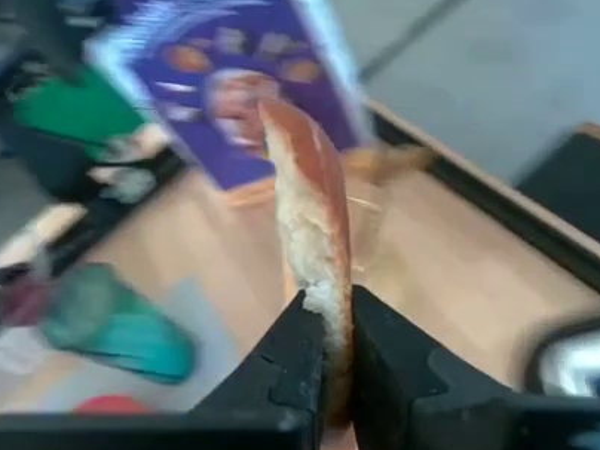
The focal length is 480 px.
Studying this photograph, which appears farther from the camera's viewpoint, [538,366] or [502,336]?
[502,336]

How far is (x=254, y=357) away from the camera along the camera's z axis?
2.84 inches

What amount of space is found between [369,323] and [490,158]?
1615 millimetres

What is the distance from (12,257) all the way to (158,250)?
0.946 feet

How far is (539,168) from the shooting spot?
4.809ft

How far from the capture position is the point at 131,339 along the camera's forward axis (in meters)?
0.46

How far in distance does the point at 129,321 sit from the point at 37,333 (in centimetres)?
33.0

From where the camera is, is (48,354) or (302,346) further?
(48,354)

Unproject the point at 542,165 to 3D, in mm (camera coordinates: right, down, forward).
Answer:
(718, -175, 1464)

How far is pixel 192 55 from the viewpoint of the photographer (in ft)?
1.54

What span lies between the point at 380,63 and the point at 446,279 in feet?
5.83

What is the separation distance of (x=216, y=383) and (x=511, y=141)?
137.1cm

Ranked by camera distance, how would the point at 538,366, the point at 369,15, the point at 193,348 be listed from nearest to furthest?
the point at 538,366
the point at 193,348
the point at 369,15

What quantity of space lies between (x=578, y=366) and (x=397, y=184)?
353 mm

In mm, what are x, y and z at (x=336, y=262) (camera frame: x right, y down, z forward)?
(7, 7, 93)

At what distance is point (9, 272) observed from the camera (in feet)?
2.30

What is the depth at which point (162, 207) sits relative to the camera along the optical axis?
2.397 ft

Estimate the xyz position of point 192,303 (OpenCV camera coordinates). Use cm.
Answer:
(-13.5, 9.9, 59.4)

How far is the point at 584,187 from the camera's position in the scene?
1371mm

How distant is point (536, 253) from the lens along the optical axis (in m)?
0.45

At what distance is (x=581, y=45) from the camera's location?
1.66 meters

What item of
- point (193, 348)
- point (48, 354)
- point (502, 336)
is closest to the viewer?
point (502, 336)

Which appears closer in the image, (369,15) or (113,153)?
(113,153)
